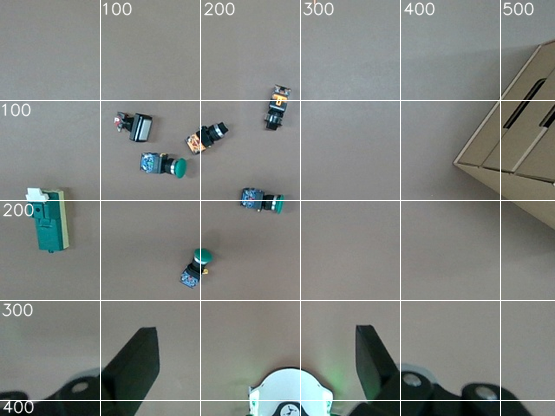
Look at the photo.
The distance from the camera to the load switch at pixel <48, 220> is 64.6cm.
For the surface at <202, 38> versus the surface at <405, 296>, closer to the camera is the surface at <202, 38>.
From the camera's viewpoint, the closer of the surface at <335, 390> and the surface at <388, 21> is the surface at <388, 21>.
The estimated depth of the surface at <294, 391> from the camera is 70.5cm.
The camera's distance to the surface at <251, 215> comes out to 67.1cm.
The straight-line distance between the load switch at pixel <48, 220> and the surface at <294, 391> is 60.6cm.
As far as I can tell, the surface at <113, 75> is 61.8cm from the camera.
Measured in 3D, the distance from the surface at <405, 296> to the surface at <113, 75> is 72.0cm.
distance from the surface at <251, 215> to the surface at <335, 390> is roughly 44.7cm
